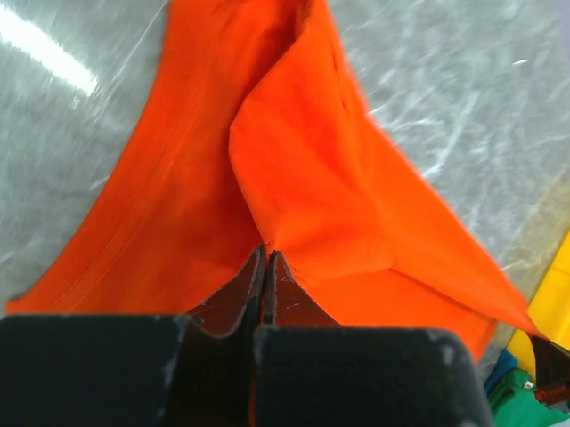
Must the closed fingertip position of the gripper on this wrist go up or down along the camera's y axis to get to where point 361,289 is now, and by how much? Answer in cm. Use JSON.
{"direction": "down", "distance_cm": 5.4}

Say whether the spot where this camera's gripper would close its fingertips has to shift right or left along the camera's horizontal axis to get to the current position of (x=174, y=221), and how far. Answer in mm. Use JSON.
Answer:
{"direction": "left", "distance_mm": 61}

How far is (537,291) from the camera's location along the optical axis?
0.623m

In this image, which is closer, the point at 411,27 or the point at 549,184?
the point at 411,27

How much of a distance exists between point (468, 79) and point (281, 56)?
236 mm

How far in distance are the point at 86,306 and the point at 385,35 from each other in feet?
0.945

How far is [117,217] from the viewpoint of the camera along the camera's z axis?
0.195m

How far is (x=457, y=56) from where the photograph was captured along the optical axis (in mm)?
335

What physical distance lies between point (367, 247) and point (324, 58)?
0.467 ft

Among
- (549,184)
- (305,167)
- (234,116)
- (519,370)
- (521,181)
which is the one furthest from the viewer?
(519,370)

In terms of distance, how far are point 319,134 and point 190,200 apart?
0.098 m

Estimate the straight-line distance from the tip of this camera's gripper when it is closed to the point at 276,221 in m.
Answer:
0.079

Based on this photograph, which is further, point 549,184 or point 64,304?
point 549,184

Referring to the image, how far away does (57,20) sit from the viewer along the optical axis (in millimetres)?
163

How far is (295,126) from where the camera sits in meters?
0.234

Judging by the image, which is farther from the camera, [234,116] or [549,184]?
[549,184]

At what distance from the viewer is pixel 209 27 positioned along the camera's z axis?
197 mm

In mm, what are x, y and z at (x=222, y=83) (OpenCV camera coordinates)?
(-37, -80, 208)

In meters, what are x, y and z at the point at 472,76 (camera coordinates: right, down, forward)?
(0.195, -0.144, 0.357)

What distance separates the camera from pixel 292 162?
23.7cm

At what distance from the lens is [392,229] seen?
0.323 m

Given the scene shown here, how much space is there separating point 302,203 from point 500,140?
0.323 metres

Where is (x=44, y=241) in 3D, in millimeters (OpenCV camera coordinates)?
(-126, 14, 183)

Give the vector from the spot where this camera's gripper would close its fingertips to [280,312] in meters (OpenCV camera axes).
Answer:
(0.005, 0.005, -0.067)

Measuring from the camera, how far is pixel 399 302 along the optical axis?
377 mm

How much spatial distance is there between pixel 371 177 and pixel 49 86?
23.2 cm

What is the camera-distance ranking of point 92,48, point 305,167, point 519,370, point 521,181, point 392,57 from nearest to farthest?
point 92,48
point 305,167
point 392,57
point 521,181
point 519,370
